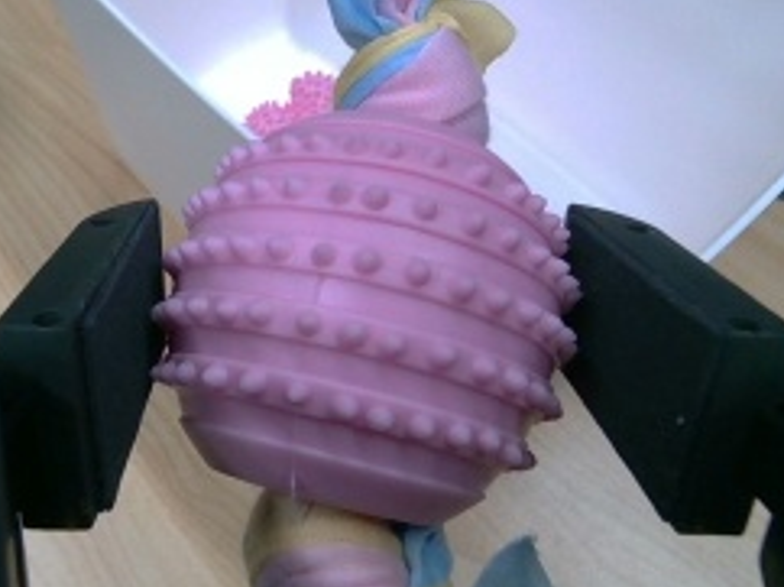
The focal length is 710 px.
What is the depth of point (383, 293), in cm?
7.8
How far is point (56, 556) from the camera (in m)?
0.264
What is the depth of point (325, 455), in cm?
7.6
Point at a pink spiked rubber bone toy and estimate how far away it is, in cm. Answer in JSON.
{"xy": [357, 316], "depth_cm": 7.6}
